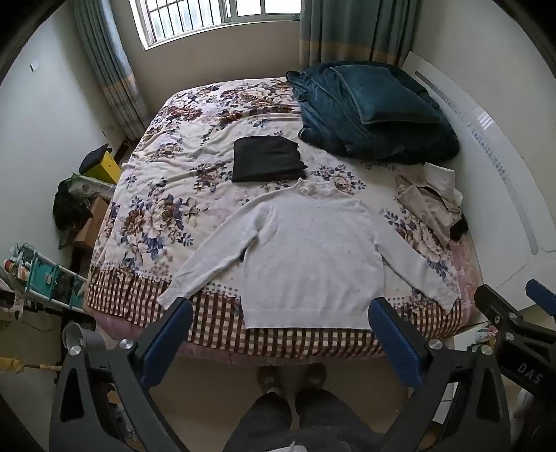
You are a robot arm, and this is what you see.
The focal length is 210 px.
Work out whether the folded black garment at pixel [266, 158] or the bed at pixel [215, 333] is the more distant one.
The folded black garment is further.

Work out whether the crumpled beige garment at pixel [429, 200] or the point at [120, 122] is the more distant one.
The point at [120, 122] is further.

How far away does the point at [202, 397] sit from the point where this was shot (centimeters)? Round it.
83cm or so.

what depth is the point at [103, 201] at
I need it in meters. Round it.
About 1.21m from the camera.

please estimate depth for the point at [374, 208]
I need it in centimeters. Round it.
It's roughly 76cm from the lens.

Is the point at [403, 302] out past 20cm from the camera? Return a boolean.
True

